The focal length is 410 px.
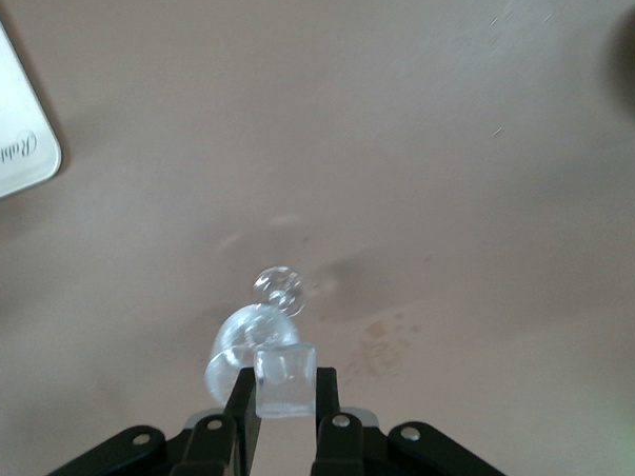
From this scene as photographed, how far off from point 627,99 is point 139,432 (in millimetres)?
546

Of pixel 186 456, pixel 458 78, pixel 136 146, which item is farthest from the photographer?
pixel 136 146

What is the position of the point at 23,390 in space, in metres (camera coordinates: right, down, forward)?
(-0.435, 0.225, 0.591)

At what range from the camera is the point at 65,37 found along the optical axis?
46.6 centimetres

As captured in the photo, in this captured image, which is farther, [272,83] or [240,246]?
[240,246]

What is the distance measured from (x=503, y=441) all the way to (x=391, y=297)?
265 mm

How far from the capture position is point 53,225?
0.53 m

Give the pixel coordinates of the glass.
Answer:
(250, 344)

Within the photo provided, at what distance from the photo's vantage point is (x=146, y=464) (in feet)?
0.34

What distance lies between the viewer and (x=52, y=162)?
50.4cm

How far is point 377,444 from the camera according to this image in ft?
0.37

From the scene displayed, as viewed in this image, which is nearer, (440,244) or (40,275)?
(440,244)

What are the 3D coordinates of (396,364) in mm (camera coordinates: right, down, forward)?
(104, 168, 537)

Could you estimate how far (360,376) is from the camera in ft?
1.79

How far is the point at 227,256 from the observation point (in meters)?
0.52

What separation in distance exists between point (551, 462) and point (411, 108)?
0.52 metres

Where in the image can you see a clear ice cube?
(286, 381)

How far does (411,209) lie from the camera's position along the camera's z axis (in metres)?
0.49

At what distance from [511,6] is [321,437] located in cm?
48.1
